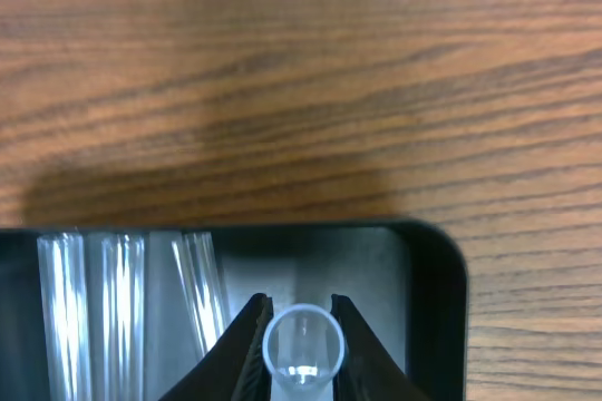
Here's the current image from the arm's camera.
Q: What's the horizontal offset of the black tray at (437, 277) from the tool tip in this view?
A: right 2.0in
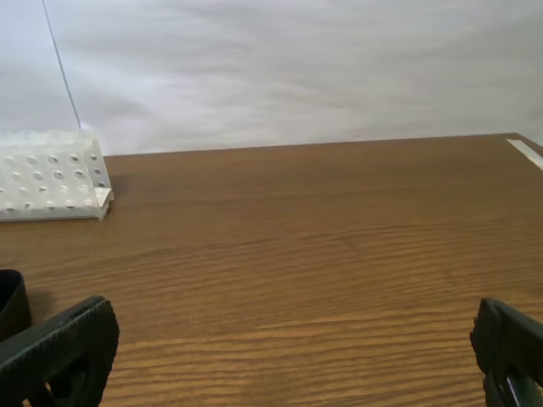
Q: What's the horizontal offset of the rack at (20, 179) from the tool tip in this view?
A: left 12.7in
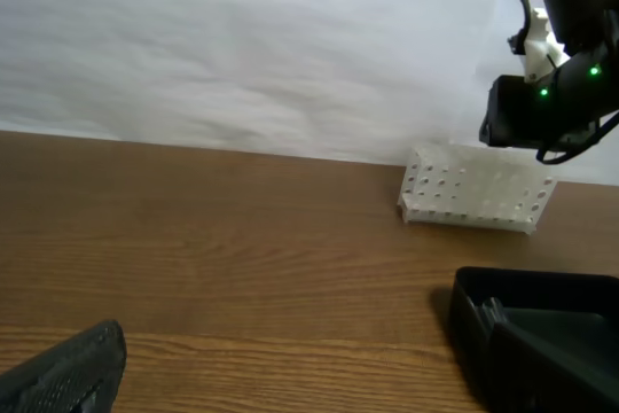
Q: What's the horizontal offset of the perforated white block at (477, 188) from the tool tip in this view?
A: right 8.2in
